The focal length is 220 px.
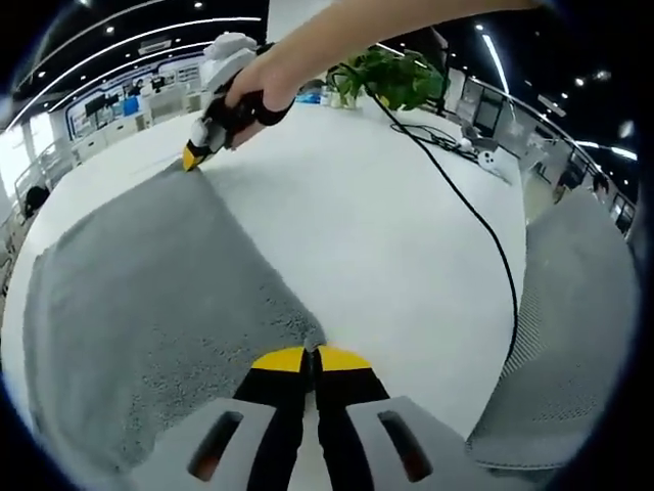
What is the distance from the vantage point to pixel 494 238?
9.14 inches

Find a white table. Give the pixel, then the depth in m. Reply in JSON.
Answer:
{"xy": [379, 235], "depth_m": 0.208}

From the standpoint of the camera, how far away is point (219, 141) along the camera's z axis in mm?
225

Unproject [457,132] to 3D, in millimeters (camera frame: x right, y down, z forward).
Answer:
(712, -600, 832)

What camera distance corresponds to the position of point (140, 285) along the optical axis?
0.424 feet

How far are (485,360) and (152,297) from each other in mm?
267

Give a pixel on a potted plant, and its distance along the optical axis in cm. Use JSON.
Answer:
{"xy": [394, 77], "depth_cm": 49.3}

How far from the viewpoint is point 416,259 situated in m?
0.190

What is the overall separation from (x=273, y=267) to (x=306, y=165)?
194 mm

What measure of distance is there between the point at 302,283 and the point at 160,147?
1.688ft

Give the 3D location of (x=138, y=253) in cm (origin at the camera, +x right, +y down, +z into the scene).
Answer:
(-17.0, 0.4, 15.1)

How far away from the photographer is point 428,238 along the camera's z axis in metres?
0.213

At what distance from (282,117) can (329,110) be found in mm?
569

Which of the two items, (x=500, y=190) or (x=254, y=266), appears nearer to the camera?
(x=254, y=266)

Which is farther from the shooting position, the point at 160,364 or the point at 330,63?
the point at 330,63

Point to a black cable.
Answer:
[460,195]

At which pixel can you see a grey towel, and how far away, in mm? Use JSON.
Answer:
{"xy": [154, 307], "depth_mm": 120}

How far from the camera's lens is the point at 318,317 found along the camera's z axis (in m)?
0.143

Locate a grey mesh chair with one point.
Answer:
(571, 327)

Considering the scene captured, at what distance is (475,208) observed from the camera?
28.3 cm

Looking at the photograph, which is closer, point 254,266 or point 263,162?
point 254,266

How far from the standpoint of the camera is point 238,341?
0.117 meters
